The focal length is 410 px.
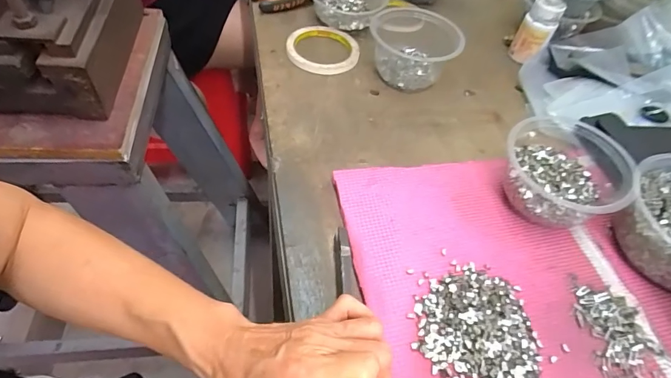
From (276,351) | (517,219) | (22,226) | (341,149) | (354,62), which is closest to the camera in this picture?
(276,351)

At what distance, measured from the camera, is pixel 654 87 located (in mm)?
551

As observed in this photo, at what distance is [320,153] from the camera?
0.445 m

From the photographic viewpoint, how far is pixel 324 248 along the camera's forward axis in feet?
1.226

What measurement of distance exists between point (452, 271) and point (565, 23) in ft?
1.468

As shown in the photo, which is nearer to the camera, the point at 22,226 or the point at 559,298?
the point at 22,226

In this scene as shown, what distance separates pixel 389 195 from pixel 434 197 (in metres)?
0.047

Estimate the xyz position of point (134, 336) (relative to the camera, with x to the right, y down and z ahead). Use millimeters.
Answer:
(-147, 108, 299)

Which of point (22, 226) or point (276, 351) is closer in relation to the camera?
point (276, 351)

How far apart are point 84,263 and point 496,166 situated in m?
0.399

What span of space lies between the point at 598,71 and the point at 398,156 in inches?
13.49

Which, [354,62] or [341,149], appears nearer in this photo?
[341,149]

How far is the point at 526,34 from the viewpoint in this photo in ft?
1.869

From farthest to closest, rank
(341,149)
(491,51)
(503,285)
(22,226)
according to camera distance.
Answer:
(491,51)
(341,149)
(503,285)
(22,226)

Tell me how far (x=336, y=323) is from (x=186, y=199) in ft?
2.907

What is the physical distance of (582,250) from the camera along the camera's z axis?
390mm

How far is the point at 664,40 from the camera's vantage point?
585mm

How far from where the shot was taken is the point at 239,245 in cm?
100.6

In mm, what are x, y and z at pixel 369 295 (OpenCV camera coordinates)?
(29, 89, 345)

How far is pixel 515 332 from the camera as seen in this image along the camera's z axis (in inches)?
12.77

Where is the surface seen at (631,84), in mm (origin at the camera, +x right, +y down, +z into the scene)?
(396, -139, 547)

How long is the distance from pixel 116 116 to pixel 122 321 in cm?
29.7

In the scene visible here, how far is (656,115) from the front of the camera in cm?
52.0
